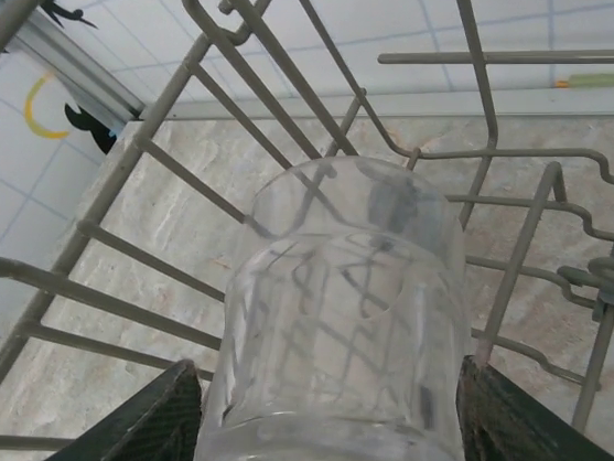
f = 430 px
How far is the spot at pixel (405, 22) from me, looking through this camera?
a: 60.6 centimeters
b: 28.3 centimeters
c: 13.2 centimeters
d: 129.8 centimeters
b
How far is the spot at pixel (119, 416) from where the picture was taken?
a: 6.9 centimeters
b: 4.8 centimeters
a
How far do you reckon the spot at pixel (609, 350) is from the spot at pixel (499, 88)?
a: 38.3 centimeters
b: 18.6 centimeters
b
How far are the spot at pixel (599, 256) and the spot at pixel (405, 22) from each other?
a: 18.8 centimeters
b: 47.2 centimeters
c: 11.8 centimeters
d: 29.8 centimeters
a
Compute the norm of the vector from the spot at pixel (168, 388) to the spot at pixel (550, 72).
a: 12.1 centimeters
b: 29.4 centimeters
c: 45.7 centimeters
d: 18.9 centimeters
b
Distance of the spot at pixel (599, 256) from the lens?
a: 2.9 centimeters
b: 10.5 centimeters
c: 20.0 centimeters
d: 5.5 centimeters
c
